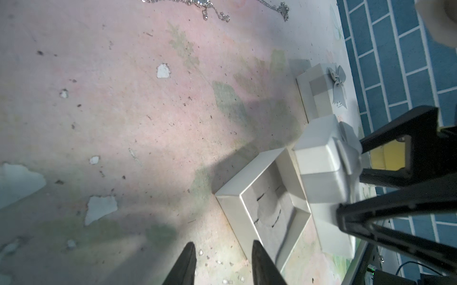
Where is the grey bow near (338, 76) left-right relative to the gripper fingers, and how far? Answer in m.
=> 0.168 m right
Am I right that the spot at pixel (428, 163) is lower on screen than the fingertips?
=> no
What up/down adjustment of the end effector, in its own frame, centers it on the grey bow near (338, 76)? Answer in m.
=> 0.076 m up
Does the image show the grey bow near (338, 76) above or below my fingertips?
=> above
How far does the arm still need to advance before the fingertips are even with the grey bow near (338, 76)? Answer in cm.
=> approximately 19.2 cm
